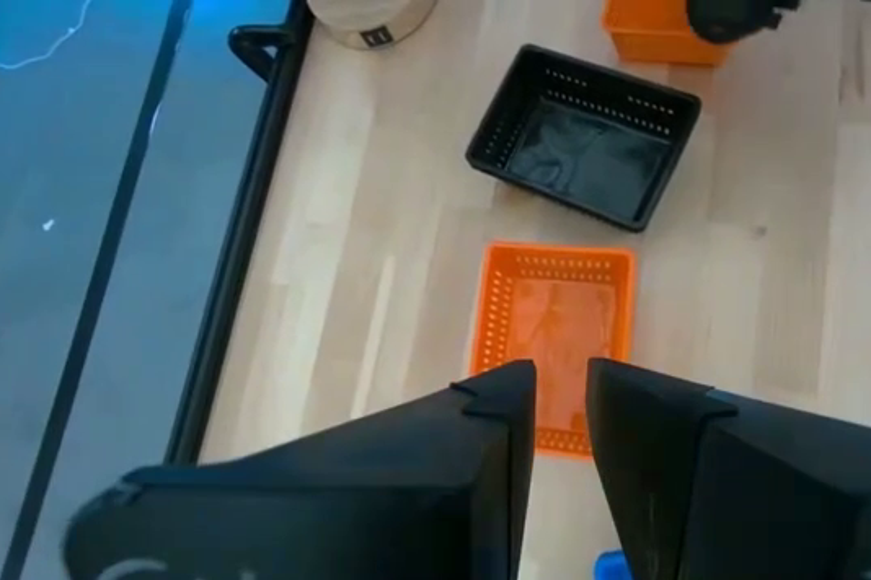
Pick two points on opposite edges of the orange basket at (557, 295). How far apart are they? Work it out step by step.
True size: about 12.5 cm
Edge pixels: (475, 336), (627, 357)
Size in pixels = sqrt((627 - 475)^2 + (357 - 336)^2) = 153 px
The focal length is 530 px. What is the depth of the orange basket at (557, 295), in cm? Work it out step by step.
Distance = focal length * true size / size in pixels = 530 * 12.5 / 153 = 43.3 cm
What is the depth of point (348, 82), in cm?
57.2
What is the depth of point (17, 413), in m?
1.640
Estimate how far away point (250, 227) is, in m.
0.544
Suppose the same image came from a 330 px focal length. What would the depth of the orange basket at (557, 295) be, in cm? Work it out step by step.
Distance = focal length * true size / size in pixels = 330 * 12.5 / 153 = 27.0 cm
